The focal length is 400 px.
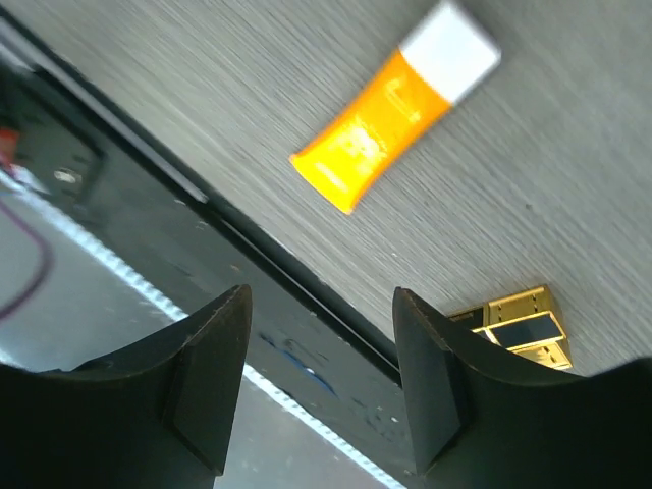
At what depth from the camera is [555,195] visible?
0.203 metres

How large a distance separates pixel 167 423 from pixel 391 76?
162 millimetres

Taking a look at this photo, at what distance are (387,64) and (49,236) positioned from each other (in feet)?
1.132

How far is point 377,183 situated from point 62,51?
21.8 cm

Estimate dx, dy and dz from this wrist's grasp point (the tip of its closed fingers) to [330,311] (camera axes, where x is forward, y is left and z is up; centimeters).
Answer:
(16.0, -0.5, -3.4)

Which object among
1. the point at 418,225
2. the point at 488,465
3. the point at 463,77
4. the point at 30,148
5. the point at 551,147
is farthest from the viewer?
the point at 30,148

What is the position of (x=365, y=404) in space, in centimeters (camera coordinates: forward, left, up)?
(35.2, -3.3, -14.2)

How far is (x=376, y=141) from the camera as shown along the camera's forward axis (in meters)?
0.199

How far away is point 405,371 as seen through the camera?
121mm

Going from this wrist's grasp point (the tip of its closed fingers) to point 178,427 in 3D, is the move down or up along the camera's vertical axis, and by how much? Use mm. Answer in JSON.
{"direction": "down", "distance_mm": 18}

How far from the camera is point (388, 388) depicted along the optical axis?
33.0 centimetres

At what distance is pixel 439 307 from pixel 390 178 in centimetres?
9.7

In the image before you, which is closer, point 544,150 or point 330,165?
point 544,150

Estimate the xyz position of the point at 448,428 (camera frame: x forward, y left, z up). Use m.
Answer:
(0.079, -0.024, -0.037)

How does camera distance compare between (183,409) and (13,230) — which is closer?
(183,409)

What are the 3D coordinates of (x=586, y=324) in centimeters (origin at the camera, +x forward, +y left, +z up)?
(23.8, -15.6, -4.8)

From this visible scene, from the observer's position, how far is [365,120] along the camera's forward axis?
0.639ft

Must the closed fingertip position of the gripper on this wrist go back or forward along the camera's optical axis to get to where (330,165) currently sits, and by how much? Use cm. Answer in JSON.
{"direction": "forward", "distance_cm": 7.1}

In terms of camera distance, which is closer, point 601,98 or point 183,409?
point 183,409

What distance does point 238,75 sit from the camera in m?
0.223

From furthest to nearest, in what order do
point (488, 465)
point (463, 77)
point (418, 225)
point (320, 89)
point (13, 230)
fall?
point (13, 230) > point (418, 225) > point (320, 89) > point (463, 77) > point (488, 465)

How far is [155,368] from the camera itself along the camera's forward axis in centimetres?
7.0

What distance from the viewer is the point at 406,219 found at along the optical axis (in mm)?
239

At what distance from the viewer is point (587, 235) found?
208mm

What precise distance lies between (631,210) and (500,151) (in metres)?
0.070

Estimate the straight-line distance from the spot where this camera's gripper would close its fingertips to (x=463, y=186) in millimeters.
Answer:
113

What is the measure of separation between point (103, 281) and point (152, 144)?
0.569 ft
